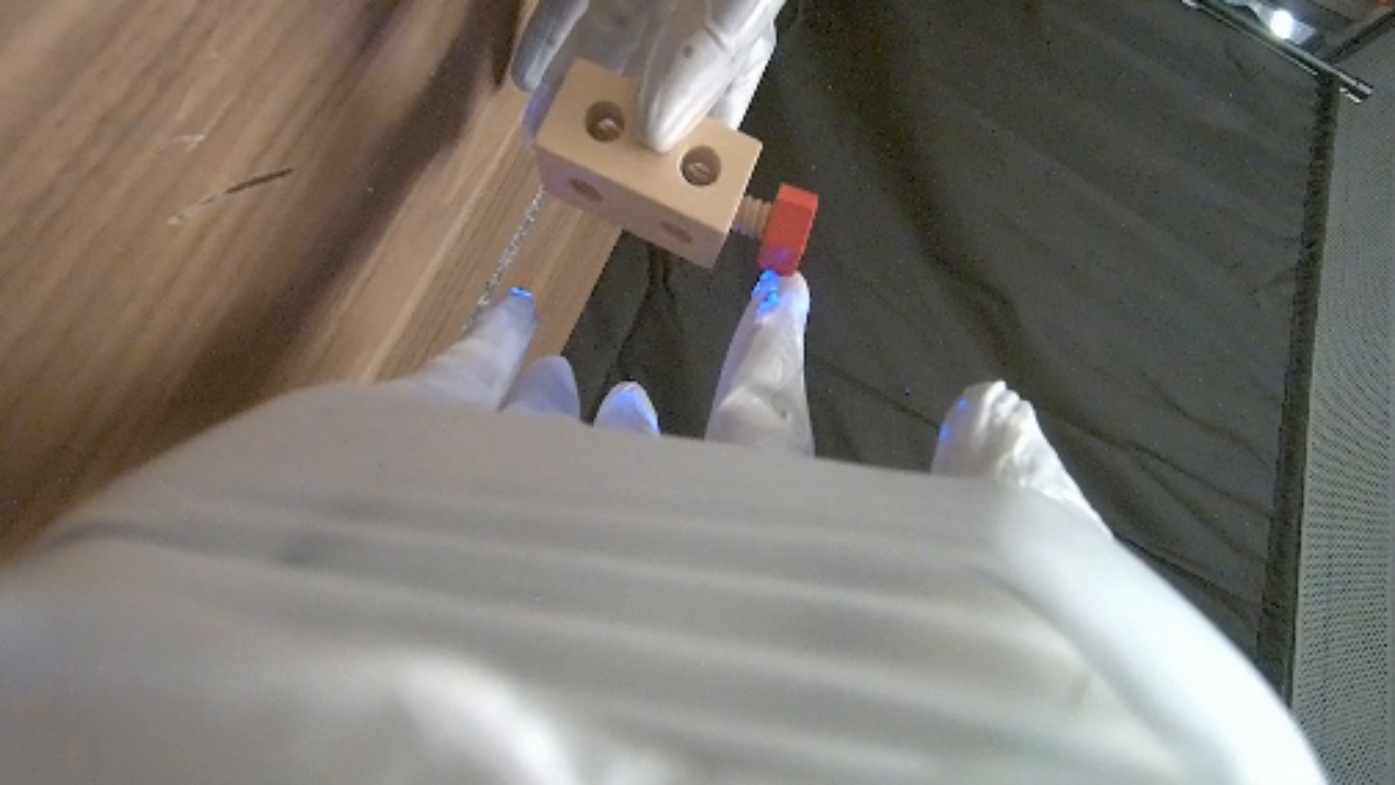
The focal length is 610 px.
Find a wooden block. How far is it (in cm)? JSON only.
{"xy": [664, 197], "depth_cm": 17.5}
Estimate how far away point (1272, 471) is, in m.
0.70
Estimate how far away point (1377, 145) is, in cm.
156.0
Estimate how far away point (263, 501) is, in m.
0.06
